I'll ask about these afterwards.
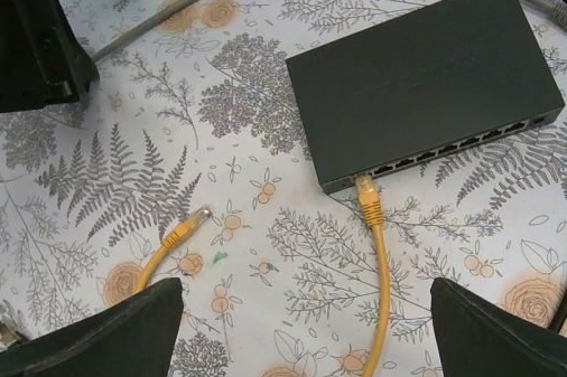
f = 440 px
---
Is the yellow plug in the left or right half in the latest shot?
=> right
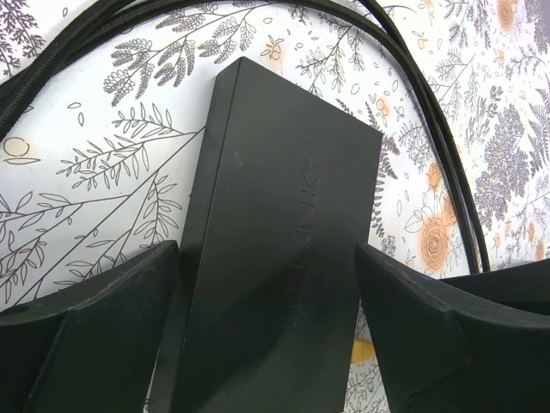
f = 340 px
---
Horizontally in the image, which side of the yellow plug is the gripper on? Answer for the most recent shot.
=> left
